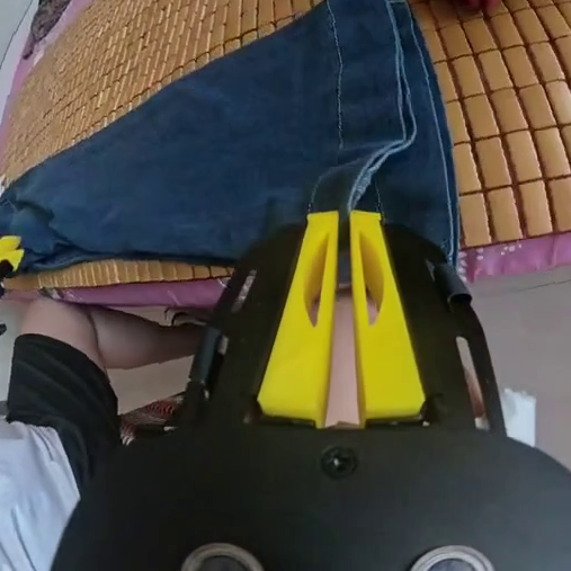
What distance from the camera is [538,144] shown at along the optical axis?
0.579 feet

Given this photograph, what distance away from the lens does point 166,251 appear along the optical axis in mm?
358

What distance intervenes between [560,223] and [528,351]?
614 millimetres

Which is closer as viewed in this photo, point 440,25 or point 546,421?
point 440,25

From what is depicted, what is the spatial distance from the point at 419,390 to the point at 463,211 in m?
0.200

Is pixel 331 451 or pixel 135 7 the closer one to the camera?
pixel 331 451

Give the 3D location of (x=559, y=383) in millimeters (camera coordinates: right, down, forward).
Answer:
(640, 283, 579)

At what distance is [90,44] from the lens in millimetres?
577

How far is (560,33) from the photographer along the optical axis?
0.144 meters

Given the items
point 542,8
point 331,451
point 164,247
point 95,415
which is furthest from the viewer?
point 95,415

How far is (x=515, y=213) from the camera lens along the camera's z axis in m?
0.194

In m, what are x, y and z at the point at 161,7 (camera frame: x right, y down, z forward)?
(-0.270, -0.508, 0.435)

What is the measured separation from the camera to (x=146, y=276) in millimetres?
401

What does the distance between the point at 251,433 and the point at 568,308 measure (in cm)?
83.5

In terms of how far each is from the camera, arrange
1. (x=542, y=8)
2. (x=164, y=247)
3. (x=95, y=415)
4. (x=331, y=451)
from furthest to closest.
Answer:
(x=95, y=415) → (x=164, y=247) → (x=542, y=8) → (x=331, y=451)

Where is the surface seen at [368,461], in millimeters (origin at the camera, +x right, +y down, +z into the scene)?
(13, 31, 50)

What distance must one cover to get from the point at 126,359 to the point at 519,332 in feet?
3.163

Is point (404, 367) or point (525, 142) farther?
point (525, 142)

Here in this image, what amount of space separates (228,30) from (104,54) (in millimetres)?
421

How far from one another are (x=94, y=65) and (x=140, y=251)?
1.761 ft

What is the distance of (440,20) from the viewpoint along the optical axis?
0.203 m

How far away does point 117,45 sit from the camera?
0.501 metres

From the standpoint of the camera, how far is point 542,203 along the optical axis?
0.596ft
